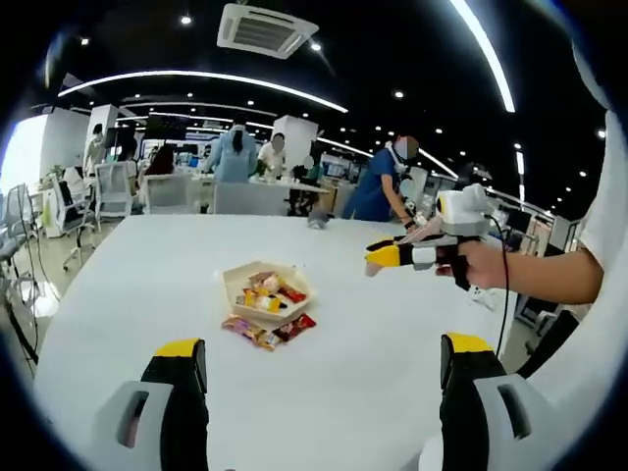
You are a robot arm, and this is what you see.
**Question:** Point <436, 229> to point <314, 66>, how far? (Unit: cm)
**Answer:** 387.9 centimetres

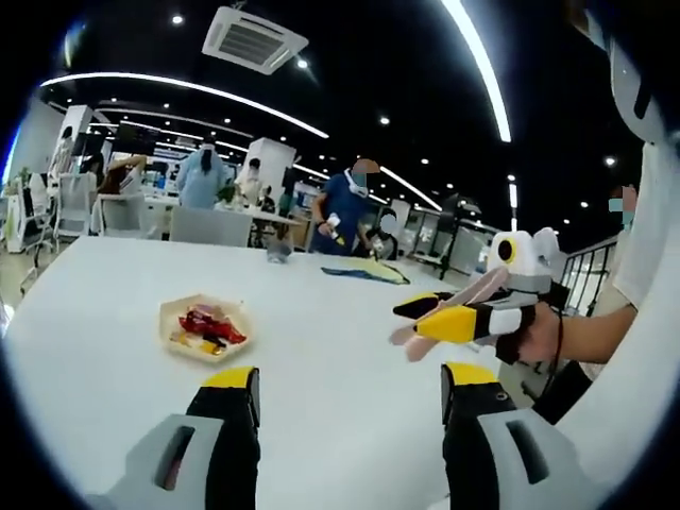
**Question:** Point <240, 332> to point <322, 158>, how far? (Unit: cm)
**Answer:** 612.0 centimetres

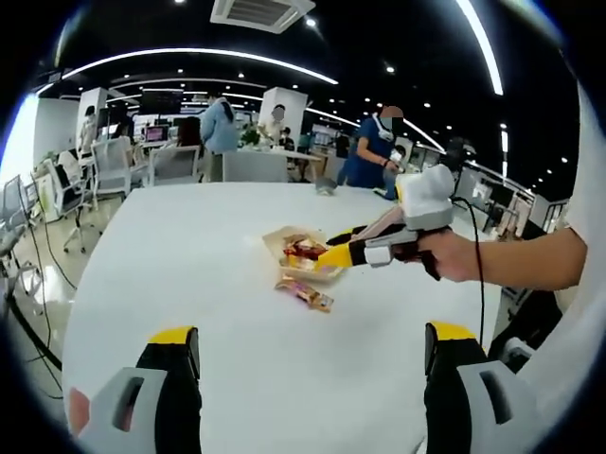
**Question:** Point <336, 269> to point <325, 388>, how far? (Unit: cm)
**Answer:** 26.8 centimetres

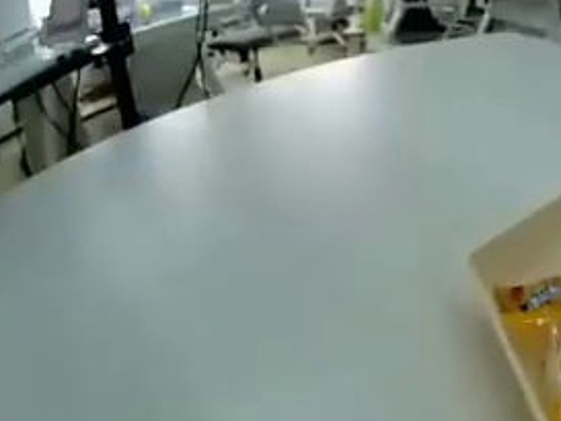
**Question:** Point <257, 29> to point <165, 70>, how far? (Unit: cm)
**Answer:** 79.7 centimetres

